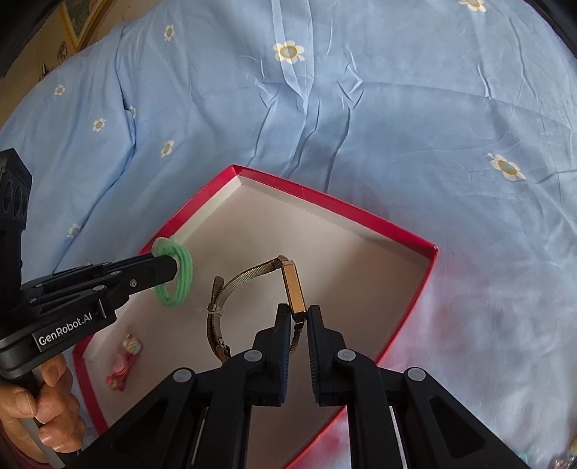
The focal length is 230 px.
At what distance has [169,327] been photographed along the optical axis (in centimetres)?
16.4

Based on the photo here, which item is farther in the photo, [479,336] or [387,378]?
[479,336]

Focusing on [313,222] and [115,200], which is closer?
[313,222]

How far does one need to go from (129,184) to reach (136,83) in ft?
1.049

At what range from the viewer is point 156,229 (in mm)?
273

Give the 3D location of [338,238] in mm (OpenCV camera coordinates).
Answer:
(39, 3, 176)

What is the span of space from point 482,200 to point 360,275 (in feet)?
0.428

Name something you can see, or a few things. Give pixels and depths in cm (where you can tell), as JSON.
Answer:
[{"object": "green hair tie", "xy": [175, 279]}, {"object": "red-rimmed box", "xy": [379, 288], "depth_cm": 14.2}, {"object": "metal strap", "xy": [216, 317], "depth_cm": 12.1}, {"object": "gold wristwatch", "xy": [293, 289], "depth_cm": 11.6}]

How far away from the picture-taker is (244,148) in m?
0.334

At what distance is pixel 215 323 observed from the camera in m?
0.120

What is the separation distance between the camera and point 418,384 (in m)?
0.052

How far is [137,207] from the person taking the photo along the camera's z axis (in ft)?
1.097

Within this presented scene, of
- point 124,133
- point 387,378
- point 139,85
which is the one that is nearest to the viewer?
point 387,378

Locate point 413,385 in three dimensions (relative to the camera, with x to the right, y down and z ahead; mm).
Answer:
(39, 46, 52)

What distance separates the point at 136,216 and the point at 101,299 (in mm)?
293

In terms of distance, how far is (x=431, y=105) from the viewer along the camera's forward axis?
218mm

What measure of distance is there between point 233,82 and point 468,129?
1.191ft

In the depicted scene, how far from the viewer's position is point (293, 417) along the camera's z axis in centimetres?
10.4
